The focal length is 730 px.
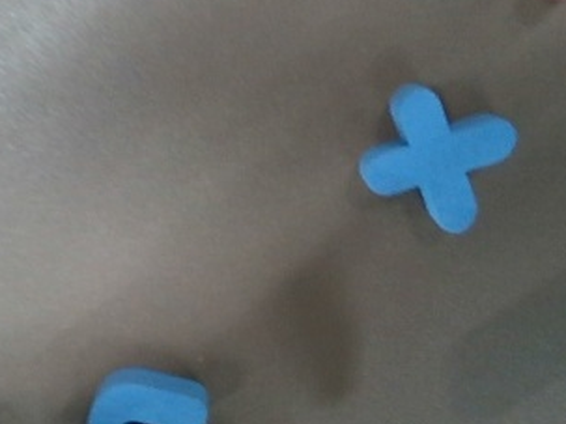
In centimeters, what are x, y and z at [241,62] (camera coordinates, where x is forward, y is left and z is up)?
(14.4, 0.8, 3.0)

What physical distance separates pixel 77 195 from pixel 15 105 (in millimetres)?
22

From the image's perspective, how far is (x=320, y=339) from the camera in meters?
0.161

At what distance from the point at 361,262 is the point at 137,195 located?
50 millimetres

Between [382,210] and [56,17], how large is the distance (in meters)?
0.077

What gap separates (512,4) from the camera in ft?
0.481

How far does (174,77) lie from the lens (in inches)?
5.66

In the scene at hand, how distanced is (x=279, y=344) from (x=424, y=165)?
50 mm

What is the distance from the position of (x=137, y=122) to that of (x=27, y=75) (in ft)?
0.079

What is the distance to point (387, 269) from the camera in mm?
158

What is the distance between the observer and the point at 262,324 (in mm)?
159

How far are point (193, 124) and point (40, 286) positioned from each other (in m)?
0.048

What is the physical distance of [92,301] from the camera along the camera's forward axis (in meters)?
0.154

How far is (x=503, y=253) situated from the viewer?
0.160 metres

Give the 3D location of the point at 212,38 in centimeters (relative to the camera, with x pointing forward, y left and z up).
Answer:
(14.3, 1.4, 3.5)

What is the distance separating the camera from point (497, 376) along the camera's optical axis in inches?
6.56

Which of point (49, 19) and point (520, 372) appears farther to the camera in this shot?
point (520, 372)

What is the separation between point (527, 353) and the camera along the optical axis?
166mm

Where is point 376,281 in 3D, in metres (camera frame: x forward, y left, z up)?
(0.159, -0.020, -0.015)

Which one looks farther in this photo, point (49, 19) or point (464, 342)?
point (464, 342)
